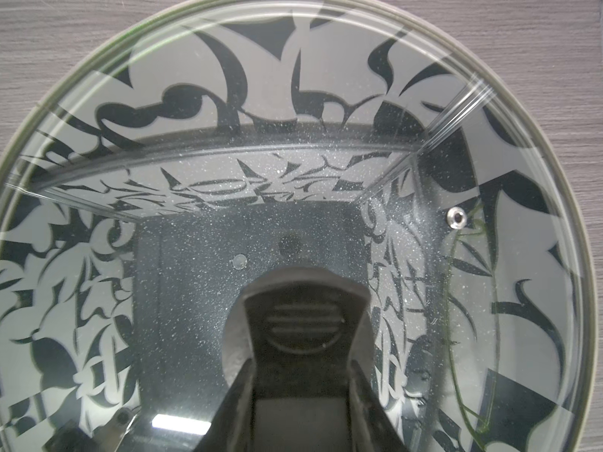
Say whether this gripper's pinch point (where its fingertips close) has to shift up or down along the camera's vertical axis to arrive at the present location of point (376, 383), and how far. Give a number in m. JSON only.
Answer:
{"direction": "down", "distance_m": 0.073}

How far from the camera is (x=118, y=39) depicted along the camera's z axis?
8.6 centimetres

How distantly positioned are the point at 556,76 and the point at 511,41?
5.1 centimetres

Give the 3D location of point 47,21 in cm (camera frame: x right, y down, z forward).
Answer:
(-21.4, -16.1, 21.9)

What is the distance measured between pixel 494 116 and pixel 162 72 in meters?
0.131

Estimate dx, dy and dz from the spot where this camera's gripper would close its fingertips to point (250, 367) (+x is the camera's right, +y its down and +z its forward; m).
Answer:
(-0.020, -0.008, -0.011)

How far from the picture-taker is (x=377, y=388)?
0.212 metres

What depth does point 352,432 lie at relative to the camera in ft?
0.232

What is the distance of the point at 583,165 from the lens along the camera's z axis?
22.0 cm

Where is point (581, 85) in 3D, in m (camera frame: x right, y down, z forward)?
(0.256, -0.120, 0.224)

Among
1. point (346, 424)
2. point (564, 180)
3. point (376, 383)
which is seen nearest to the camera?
point (346, 424)

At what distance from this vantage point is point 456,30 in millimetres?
224

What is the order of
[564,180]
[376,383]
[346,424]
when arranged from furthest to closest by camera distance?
[376,383] → [564,180] → [346,424]

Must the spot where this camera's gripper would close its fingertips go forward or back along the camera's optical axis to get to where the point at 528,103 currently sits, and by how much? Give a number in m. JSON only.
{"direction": "forward", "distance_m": 0.127}

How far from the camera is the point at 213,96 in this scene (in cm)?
10.4

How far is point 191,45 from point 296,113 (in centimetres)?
4.6

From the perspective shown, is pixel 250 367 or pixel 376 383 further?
pixel 376 383

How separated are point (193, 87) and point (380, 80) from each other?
76 mm

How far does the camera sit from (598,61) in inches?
8.90

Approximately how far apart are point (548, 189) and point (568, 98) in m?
0.213

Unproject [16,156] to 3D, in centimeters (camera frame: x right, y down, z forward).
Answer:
(-10.9, -2.5, 10.0)

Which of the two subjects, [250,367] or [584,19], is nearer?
[250,367]

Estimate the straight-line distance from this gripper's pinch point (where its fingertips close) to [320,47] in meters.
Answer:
0.114

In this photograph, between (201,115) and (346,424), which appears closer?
(346,424)

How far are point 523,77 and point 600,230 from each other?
5.67 inches

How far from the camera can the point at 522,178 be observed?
10.4cm

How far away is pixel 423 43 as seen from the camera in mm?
95
